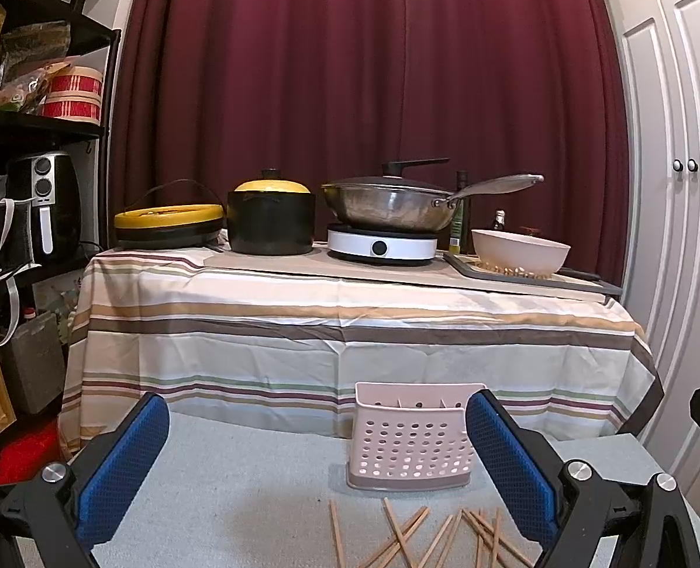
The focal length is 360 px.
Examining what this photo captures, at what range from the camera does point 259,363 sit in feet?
2.141

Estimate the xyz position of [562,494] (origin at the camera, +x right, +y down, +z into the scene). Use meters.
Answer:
(0.053, 0.050, 0.065)

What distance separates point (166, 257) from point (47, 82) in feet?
2.034

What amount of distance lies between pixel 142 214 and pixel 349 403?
0.624 m

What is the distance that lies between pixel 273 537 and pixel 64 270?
0.879 metres

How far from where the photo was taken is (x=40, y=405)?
0.612 metres

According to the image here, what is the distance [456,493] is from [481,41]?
48.99 inches

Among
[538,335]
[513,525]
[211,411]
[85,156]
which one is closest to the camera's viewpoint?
[513,525]

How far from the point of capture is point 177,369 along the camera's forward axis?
0.655 m

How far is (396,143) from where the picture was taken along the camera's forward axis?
1.061 meters

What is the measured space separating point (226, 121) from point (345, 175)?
427 mm

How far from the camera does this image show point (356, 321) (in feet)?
2.041

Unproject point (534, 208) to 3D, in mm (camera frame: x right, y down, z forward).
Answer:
(614, -251, 1067)

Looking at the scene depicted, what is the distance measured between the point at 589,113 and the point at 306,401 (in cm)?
114.8

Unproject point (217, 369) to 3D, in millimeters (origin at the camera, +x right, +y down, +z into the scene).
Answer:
(-260, 168, 664)

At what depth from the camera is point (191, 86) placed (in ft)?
3.291

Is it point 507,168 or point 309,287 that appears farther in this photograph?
point 507,168

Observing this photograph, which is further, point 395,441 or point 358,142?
point 358,142

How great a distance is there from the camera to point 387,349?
627 mm

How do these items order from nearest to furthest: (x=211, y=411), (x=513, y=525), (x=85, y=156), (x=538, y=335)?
(x=513, y=525) < (x=538, y=335) < (x=211, y=411) < (x=85, y=156)

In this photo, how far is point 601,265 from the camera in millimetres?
935

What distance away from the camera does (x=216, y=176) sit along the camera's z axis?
1.080m

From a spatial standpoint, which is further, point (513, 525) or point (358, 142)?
point (358, 142)
